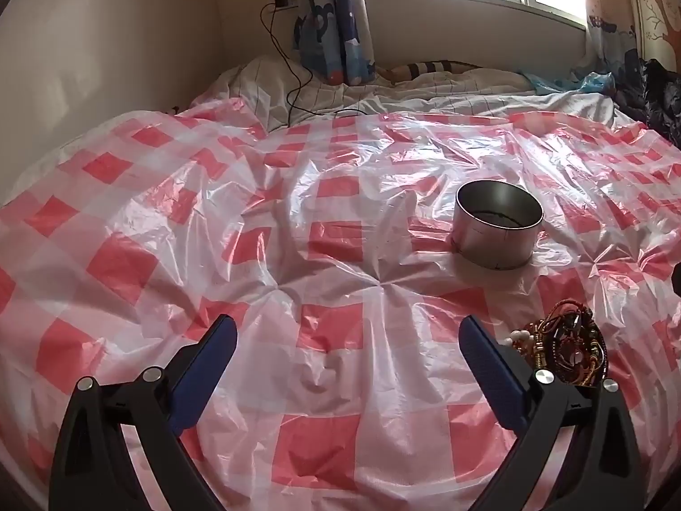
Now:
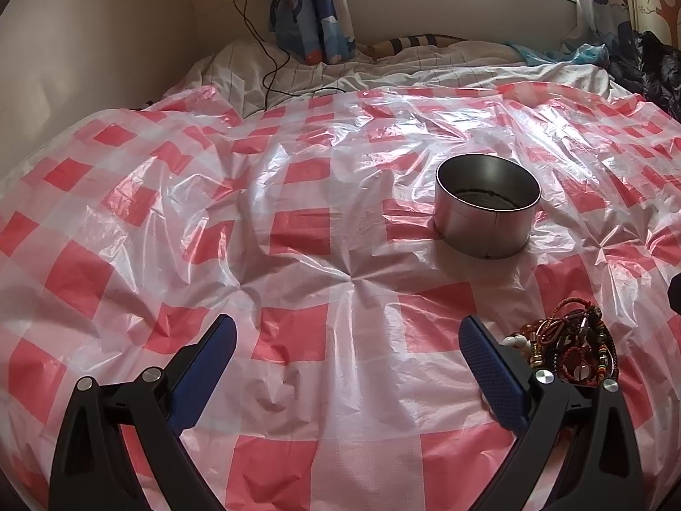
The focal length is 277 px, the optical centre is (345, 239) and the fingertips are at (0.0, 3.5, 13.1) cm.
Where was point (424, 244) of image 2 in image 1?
[444, 256]
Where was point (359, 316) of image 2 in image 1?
[390, 313]
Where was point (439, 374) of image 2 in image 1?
[459, 359]
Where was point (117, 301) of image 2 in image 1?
[160, 291]
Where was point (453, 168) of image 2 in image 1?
[470, 192]
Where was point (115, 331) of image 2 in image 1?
[157, 319]
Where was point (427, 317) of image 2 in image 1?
[448, 315]
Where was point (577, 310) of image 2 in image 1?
[571, 310]
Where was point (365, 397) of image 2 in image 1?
[399, 377]
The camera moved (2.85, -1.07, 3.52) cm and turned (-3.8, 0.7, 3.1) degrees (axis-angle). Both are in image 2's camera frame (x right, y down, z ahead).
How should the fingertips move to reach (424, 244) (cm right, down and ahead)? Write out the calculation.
In image 1: (444, 256)
Lens distortion: too large to triangulate
Estimated depth ~ 23.1 cm
Right of the camera ~ 6.8 cm
Down from the camera ~ 0.4 cm
From the fingertips = (right, down, depth) - fingertips = (6.8, 0.4, 23.1) - (0.0, 3.5, 13.1) = (6.8, -3.1, 10.0) cm
Between the fingers? no
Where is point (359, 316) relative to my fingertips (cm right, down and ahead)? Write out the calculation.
In image 1: (390, 313)
Lens distortion: too large to triangulate
Estimated depth ~ 19.5 cm
Right of the camera ~ 1.0 cm
Down from the camera ~ 5.6 cm
From the fingertips = (right, down, depth) - fingertips = (1.0, 5.6, 19.5) - (0.0, 3.5, 13.1) = (1.0, 2.1, 6.4) cm
Between the fingers? no
